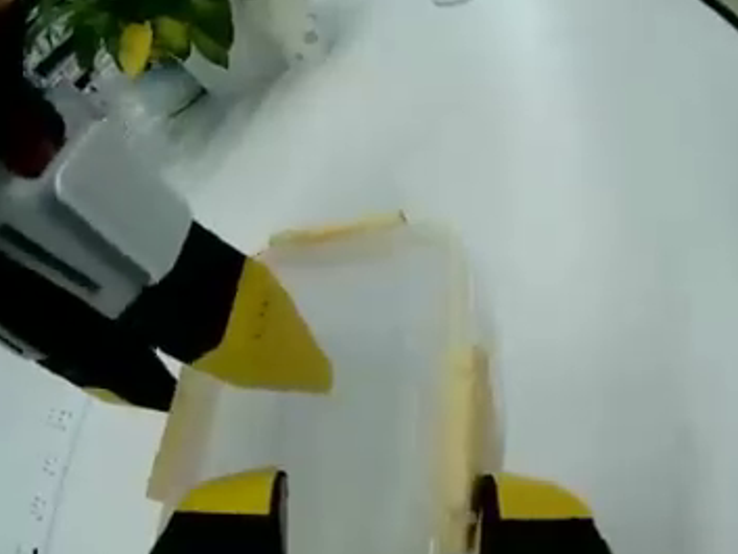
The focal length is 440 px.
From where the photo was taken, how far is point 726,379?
0.14 meters

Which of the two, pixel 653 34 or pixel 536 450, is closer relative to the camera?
pixel 536 450

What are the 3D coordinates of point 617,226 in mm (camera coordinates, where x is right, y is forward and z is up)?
(127, 200, 26)

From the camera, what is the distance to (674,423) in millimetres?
141

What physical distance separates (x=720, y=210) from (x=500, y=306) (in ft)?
0.44

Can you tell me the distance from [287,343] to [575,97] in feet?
0.88

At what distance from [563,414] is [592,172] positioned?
0.14 meters

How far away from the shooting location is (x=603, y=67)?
0.890 ft

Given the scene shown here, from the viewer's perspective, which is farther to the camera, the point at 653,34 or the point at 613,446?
the point at 653,34

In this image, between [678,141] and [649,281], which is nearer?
[649,281]

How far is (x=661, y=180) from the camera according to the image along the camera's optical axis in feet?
0.66

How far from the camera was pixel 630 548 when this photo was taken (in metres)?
0.12

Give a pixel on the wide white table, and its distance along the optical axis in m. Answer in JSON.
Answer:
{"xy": [642, 172], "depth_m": 0.210}

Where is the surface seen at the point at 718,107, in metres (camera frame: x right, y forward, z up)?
(0.230, 0.208, 0.112)

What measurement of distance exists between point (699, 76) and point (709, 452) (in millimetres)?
261

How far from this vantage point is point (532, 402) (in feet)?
0.57

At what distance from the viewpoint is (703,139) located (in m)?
0.20

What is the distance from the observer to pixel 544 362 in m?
0.18
